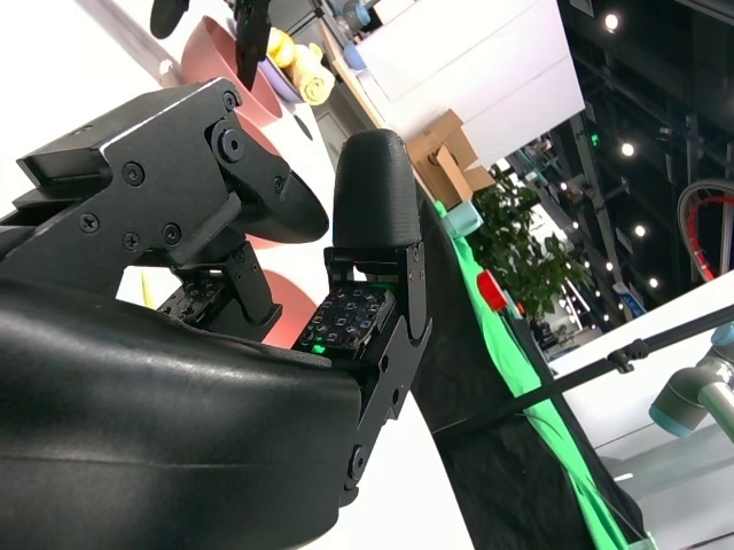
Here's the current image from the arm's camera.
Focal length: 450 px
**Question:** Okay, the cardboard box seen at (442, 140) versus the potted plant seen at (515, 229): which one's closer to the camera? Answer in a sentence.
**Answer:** It's the cardboard box.

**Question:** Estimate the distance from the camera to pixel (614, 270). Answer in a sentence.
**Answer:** The camera is 4.8 meters from pixel (614, 270).

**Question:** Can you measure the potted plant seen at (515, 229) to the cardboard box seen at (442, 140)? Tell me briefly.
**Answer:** roughly 2.0 meters

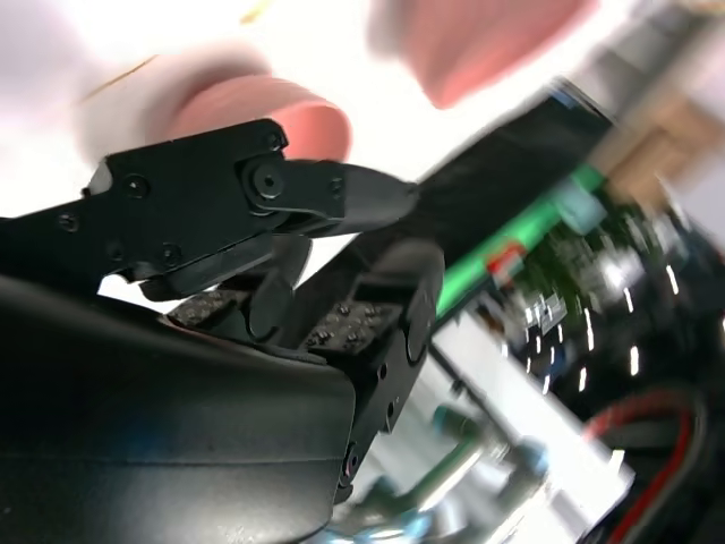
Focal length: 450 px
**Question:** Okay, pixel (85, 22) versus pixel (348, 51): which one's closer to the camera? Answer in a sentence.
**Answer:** It's pixel (85, 22).

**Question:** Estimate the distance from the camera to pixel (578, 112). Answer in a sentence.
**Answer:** The camera is 1.1 meters from pixel (578, 112).

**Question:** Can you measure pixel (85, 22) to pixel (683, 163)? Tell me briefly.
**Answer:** roughly 2.4 meters

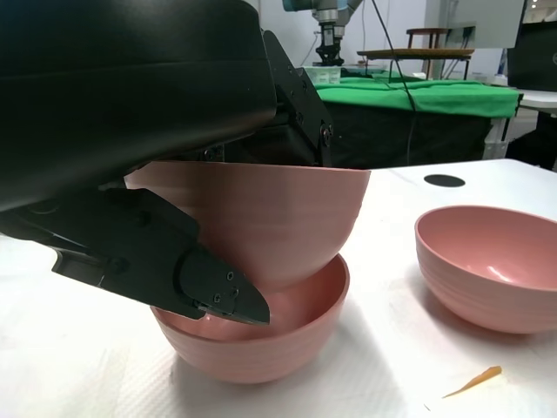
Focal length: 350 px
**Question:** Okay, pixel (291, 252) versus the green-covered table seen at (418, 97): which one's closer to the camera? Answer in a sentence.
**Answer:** It's pixel (291, 252).

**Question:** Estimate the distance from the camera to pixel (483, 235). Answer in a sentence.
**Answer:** The camera is 0.3 meters from pixel (483, 235).

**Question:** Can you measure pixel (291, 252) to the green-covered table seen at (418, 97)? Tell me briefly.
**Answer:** roughly 0.9 meters

